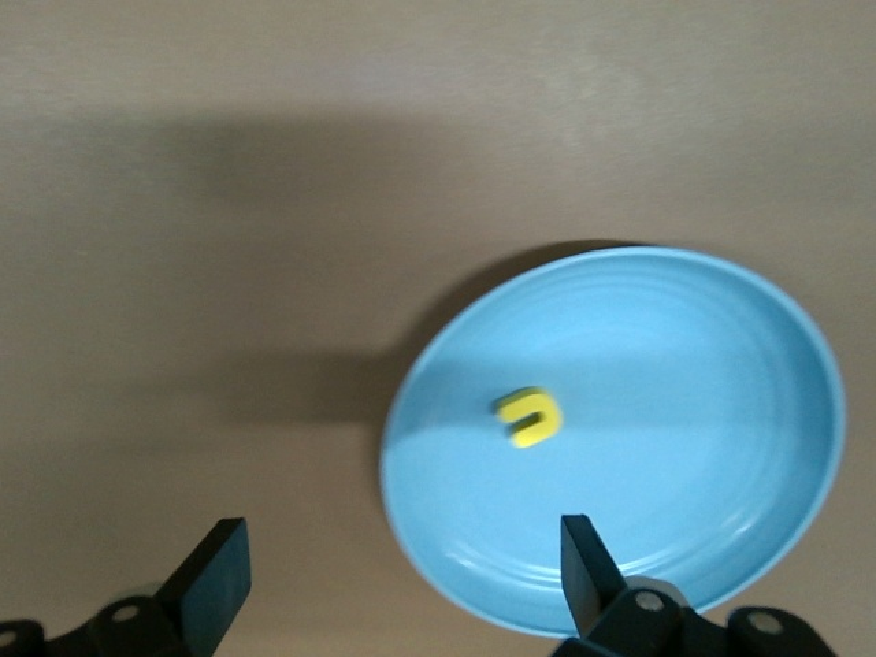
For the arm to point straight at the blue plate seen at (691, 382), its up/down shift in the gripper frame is 0.028 m up.
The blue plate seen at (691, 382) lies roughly 0.147 m from the fingertips.
